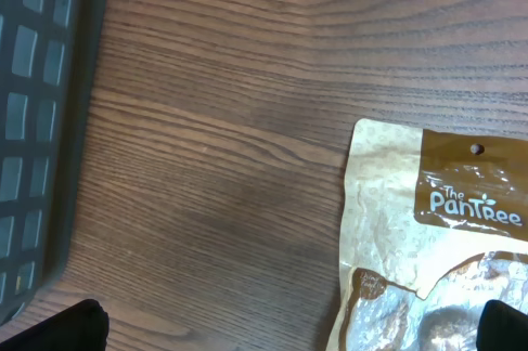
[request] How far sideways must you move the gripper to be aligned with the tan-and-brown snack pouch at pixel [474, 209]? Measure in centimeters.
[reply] 11.2 cm right
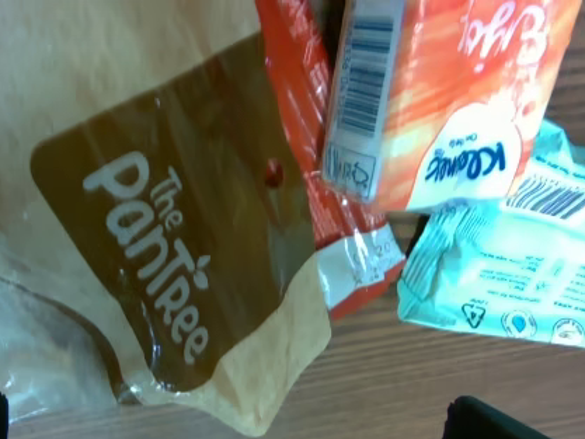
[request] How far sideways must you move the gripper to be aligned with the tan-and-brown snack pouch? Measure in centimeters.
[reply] 3.5 cm left
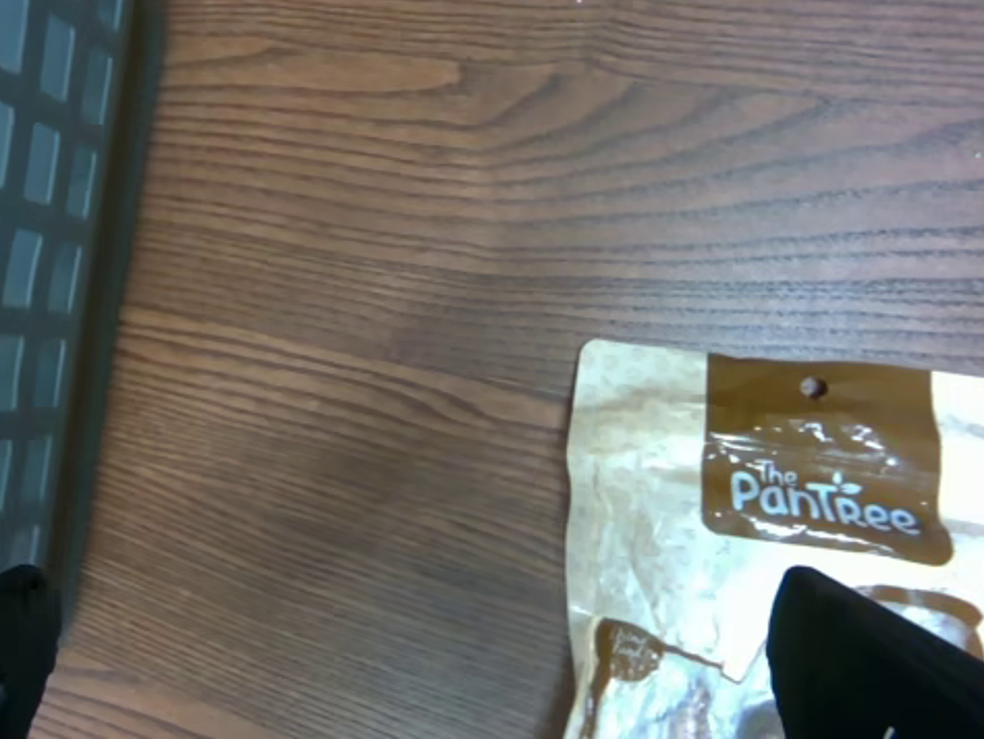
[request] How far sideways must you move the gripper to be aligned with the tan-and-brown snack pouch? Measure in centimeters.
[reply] 15.0 cm right
